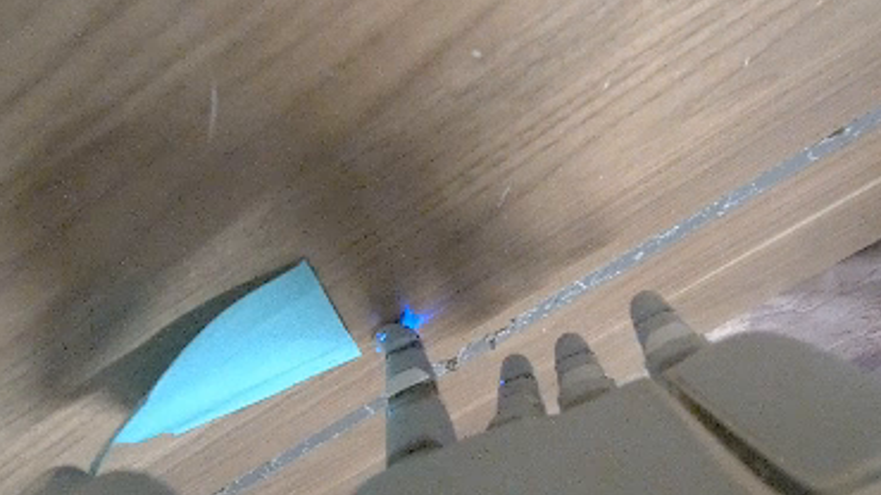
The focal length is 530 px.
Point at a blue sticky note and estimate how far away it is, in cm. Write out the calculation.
Pixel: (277, 339)
Edges: (144, 403), (331, 309)
Span in pixels = √((331 - 144)² + (403 - 309)²) = 209 px
Real span ≈ 6.6 cm
Distance from the camera = focal length × real span / span in pixels = 530 × 6.6 / 209 = 16.7 cm
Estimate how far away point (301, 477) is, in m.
0.309
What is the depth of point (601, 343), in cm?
36.1
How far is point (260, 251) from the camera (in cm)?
14.0
